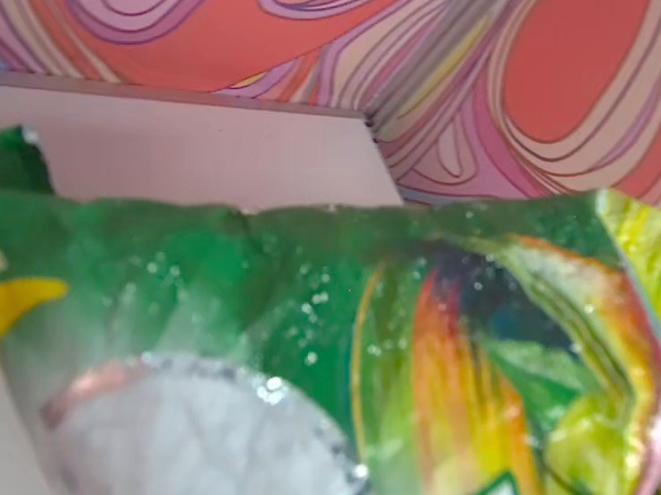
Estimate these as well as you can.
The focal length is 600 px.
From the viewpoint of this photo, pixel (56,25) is 0.63m away.
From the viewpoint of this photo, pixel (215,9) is 0.70m away.
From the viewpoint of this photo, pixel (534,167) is 0.81m away.
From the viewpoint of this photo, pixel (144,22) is 0.67m away.
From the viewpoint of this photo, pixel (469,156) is 0.89m away.
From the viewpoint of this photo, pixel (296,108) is 0.89m away.
